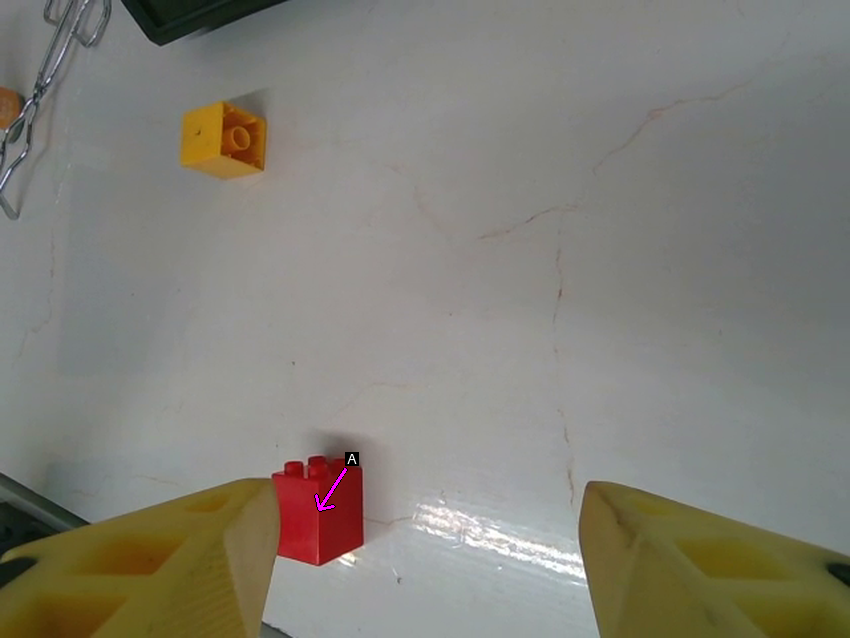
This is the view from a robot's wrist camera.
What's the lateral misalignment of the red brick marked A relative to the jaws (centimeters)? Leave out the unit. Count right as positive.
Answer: -4.9
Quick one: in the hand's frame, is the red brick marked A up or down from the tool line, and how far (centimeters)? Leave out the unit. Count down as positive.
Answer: 11.0
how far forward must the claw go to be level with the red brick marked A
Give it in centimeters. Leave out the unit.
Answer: 10.2
